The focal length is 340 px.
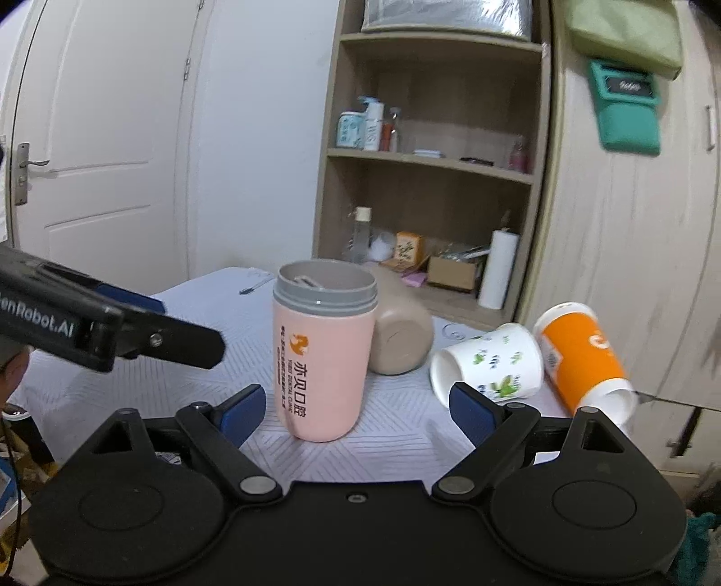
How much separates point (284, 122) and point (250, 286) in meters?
0.91

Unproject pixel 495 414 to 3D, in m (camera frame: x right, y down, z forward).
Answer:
(0.047, 0.035, 0.104)

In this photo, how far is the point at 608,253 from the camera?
0.49 meters

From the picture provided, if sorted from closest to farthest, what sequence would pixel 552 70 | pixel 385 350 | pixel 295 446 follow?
pixel 295 446
pixel 385 350
pixel 552 70

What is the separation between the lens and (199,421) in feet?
0.27

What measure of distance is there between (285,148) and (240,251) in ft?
1.56

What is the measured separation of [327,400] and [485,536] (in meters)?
0.16

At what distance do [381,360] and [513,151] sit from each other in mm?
784

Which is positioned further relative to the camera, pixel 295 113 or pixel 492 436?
pixel 295 113

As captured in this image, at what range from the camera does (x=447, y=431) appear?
0.24 meters

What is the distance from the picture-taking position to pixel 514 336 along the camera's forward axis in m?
0.27

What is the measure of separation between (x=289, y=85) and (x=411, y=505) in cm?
132.9

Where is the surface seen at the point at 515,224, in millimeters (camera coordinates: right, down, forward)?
(406, -226, 783)

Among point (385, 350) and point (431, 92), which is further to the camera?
point (431, 92)

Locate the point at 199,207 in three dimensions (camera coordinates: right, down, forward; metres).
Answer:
(-0.718, -0.472, 1.345)

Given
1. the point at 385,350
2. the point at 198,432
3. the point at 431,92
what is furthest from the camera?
the point at 431,92

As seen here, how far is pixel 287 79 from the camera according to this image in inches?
39.92

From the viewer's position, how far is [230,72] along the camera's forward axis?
1.06 m

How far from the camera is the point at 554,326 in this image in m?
0.31

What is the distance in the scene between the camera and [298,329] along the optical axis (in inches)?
6.88

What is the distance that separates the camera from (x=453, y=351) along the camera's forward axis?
25.5 centimetres

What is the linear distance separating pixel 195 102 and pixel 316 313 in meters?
1.49

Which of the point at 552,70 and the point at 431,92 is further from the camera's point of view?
the point at 431,92
